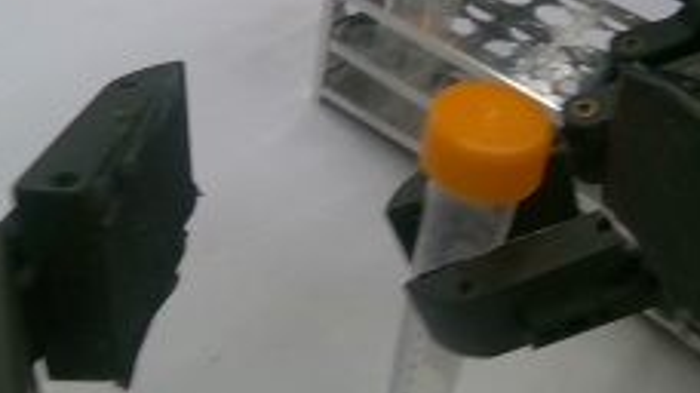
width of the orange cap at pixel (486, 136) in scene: 0.023 m
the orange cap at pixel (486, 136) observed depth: 0.117 m
